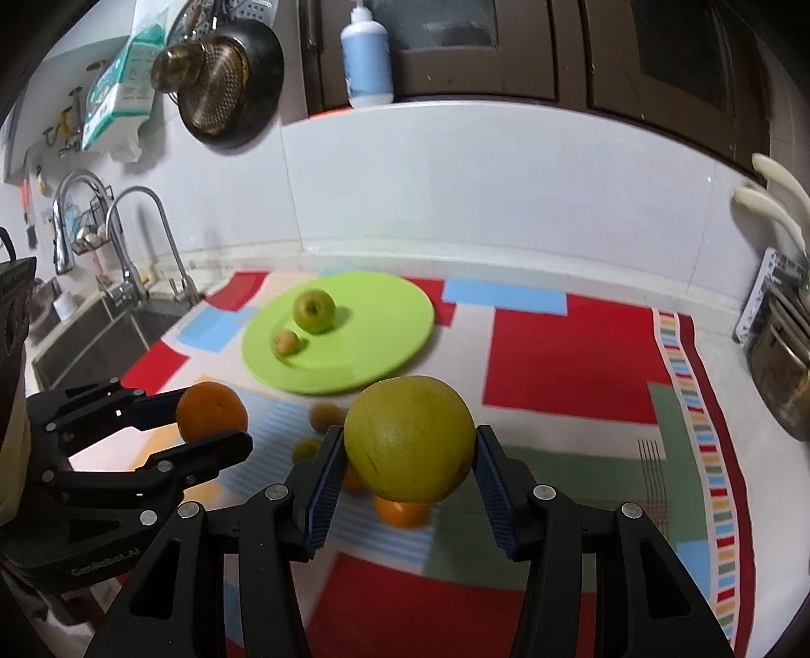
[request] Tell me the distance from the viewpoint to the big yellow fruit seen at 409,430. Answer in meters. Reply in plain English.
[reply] The distance from the camera to the big yellow fruit seen at 409,430 is 0.095 m.
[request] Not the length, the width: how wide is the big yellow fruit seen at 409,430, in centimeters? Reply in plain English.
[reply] Side to side, the width of the big yellow fruit seen at 409,430 is about 4.5 cm.
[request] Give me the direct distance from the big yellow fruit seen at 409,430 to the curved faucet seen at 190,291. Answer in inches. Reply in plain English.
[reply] The big yellow fruit seen at 409,430 and the curved faucet seen at 190,291 are 21.7 in apart.
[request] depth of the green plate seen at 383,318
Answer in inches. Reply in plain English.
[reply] The green plate seen at 383,318 is at a depth of 13.9 in.
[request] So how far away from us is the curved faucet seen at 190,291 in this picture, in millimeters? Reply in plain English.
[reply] From the viewpoint of this photo, the curved faucet seen at 190,291 is 456 mm away.
